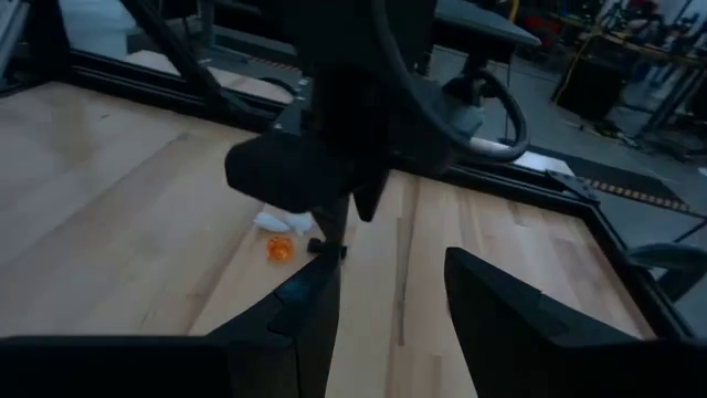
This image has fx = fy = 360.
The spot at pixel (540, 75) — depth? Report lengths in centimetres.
508.5 cm from the camera.
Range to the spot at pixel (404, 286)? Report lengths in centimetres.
Around 31.1 cm.
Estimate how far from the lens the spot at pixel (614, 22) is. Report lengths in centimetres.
About 402.5 cm.
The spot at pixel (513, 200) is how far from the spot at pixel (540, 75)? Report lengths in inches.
Approximately 216.9 in.
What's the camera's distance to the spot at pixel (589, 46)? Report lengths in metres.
About 4.027 m from the camera.
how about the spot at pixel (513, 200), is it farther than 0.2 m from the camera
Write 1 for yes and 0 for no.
1
